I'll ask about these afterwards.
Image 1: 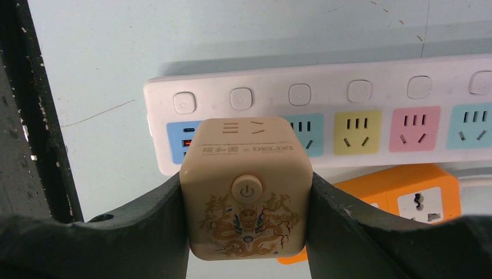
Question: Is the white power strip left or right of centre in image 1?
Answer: right

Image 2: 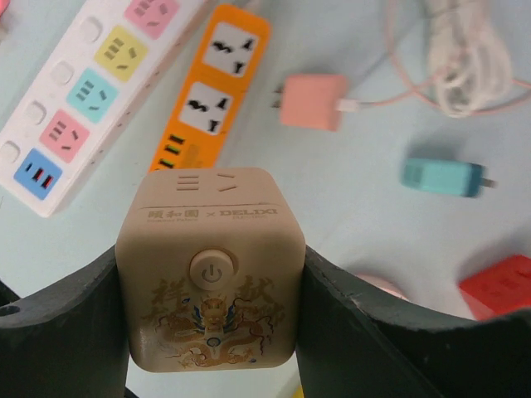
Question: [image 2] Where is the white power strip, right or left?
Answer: left

